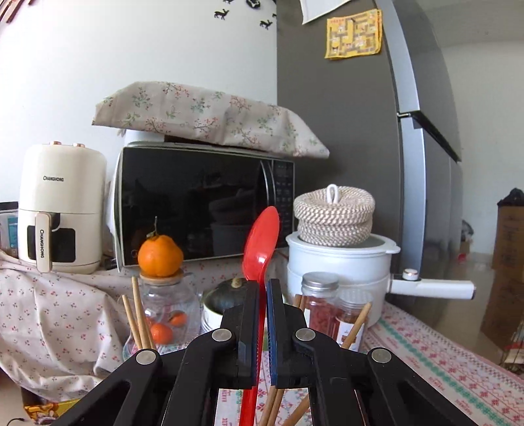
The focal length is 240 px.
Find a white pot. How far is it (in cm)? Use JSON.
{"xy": [341, 262], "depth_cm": 39.9}
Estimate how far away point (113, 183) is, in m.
0.444
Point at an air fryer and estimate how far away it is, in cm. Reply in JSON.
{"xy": [59, 210], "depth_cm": 37.6}
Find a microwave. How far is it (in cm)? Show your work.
Location: (203, 203)
Edges: (204, 145), (204, 259)
Span in the image = 259 - 145 = 114 px
Real span ≈ 25.8 cm
Depth = focal length · real span / span in the image = 240 · 25.8 / 114 = 54.3 cm
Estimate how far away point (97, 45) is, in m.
0.557
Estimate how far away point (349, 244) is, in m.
0.419
